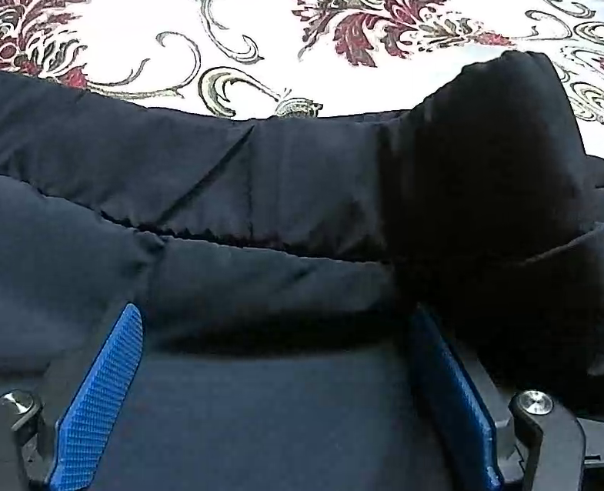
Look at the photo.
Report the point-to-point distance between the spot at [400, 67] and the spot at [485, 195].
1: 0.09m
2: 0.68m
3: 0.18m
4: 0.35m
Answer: 3
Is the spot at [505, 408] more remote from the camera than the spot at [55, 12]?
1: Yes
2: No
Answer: 2
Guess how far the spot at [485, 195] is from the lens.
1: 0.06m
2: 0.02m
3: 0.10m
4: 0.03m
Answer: 3
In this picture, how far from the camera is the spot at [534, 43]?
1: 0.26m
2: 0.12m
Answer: 1
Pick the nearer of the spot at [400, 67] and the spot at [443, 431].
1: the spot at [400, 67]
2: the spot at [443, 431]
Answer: 2
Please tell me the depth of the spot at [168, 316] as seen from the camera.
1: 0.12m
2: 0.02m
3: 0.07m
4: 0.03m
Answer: 1
